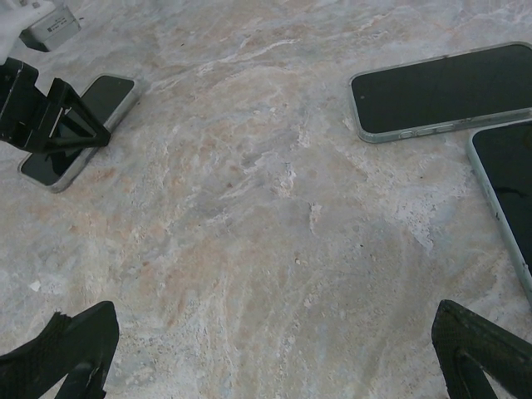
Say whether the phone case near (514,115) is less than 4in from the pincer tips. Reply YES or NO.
NO.
